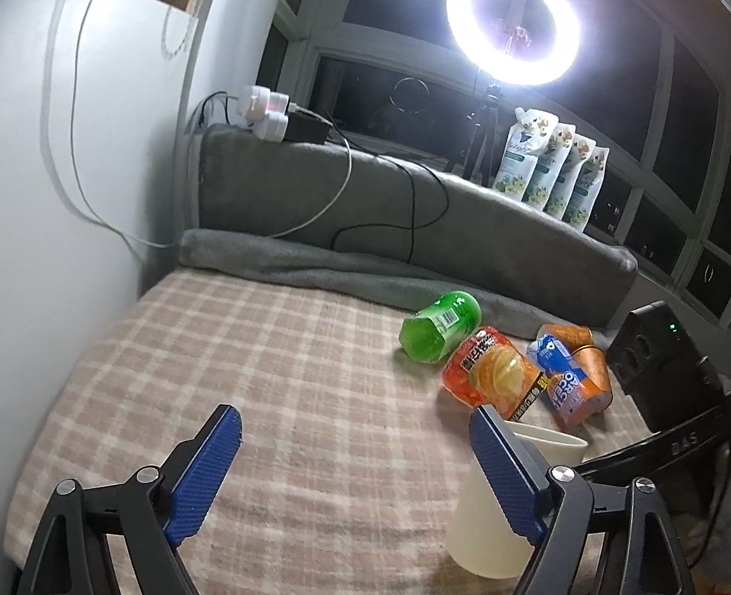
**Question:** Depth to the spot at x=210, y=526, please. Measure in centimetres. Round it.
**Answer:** 16 centimetres.

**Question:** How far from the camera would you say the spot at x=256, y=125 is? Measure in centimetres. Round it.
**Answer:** 39 centimetres.

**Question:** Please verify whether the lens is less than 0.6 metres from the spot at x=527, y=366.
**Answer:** Yep.

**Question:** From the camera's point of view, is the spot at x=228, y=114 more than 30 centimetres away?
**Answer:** Yep.

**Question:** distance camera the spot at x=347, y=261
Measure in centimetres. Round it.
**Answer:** 47 centimetres.

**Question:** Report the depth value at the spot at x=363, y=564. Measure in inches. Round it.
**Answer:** 6 inches.

